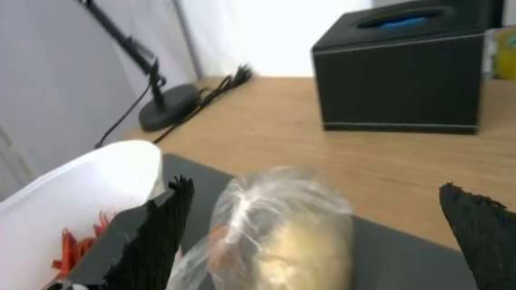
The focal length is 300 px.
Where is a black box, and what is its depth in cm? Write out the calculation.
Location: (402, 83)
Endpoints: (311, 54), (482, 59)
Apparent size = √((482 − 311)² + (59 − 54)²) = 171 px
Physical size ≈ 19.4 cm
Depth = focal length × physical size / apparent size = 300 × 19.4 / 171 = 34.0 cm
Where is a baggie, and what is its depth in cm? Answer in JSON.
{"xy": [284, 261], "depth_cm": 21.4}
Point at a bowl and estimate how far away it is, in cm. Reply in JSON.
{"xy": [78, 214], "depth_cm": 37.0}
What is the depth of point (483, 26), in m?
0.301
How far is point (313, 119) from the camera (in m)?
0.474
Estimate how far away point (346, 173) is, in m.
0.358
